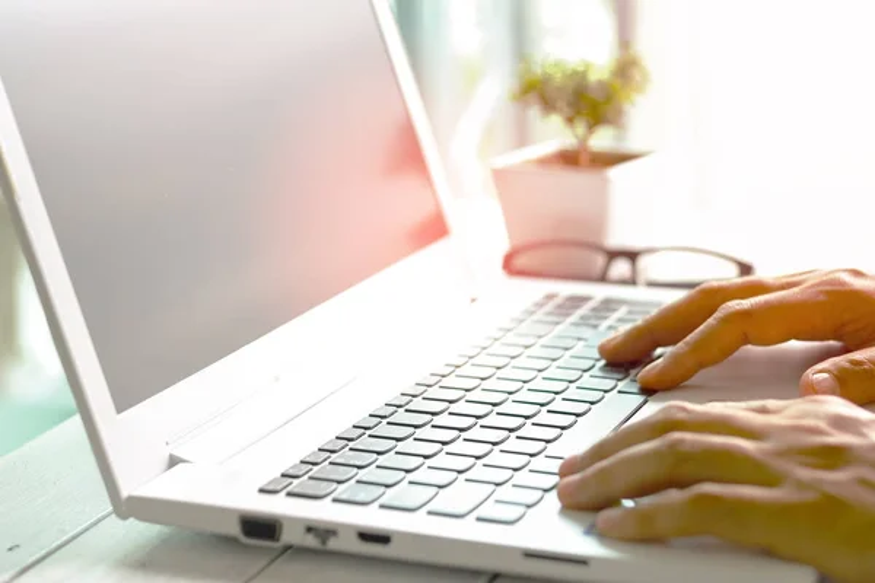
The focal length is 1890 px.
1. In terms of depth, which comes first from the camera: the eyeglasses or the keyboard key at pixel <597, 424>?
keyboard key
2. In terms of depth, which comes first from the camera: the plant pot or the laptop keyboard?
laptop keyboard
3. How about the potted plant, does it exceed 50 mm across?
Yes
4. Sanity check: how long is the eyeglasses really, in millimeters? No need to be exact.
149
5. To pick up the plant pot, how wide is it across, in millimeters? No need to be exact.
94
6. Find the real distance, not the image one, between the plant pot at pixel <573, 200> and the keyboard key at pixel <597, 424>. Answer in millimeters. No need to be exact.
332
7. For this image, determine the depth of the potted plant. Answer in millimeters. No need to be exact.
1203
